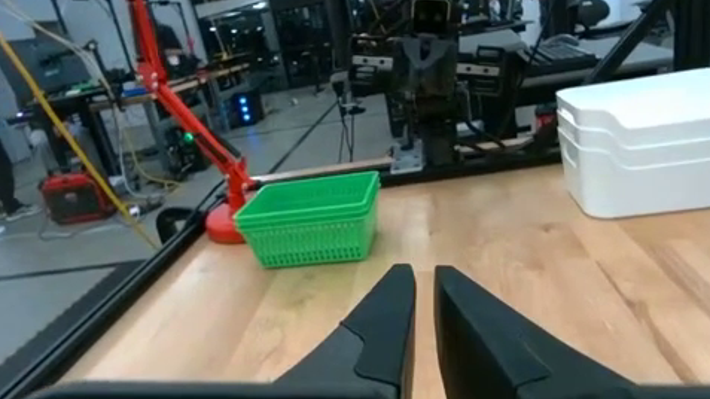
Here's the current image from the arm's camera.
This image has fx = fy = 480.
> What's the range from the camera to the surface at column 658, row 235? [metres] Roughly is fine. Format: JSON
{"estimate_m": 0.47}
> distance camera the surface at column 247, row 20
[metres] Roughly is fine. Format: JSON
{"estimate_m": 4.24}
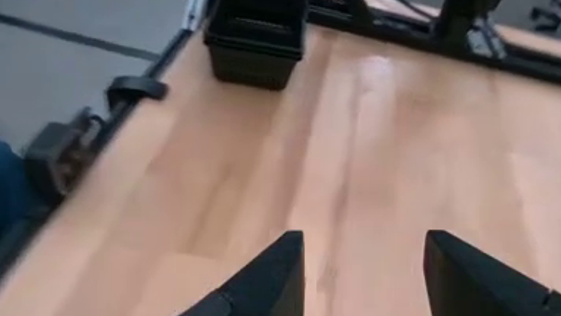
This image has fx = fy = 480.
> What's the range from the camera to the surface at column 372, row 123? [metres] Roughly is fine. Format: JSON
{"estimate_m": 0.55}
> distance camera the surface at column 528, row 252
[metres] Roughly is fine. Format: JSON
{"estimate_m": 0.43}
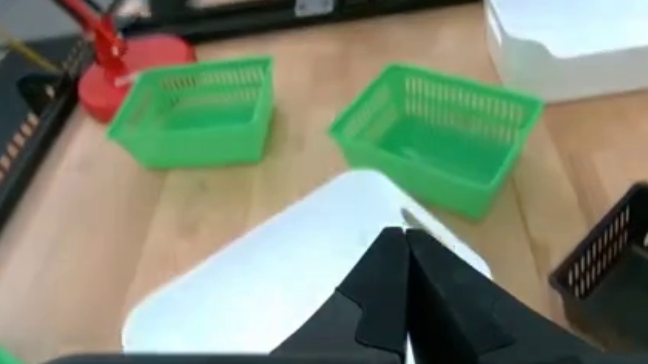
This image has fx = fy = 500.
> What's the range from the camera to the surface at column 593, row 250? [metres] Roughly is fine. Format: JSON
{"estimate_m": 0.32}
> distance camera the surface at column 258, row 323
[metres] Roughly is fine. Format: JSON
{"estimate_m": 0.30}
